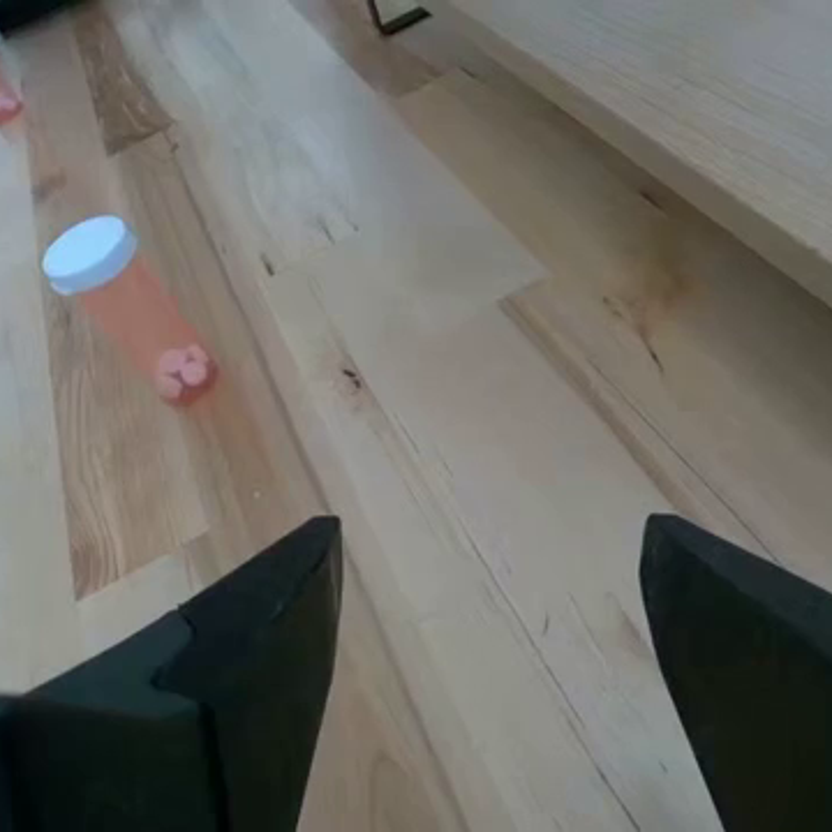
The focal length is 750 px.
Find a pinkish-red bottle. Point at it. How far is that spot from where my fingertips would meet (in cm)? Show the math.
Where the fingertips would meet: at (501, 544), depth: about 10.9 cm
Pinkish-red bottle: at (130, 313), depth: about 23.4 cm
Forward = object depth - fingertip depth = 23.4 - 10.9 = 12.5 cm
Right of the fingertips: about -10.4 cm
Down from the fingertips: about -5.1 cm
Total distance = sqrt(forward^2 + right^2 + down^2) = sqrt(12.5^2 + (-10.4)^2 + (-5.1)^2) = 17.0 cm
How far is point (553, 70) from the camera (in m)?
0.237
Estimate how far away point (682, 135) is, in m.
0.199
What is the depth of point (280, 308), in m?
0.277
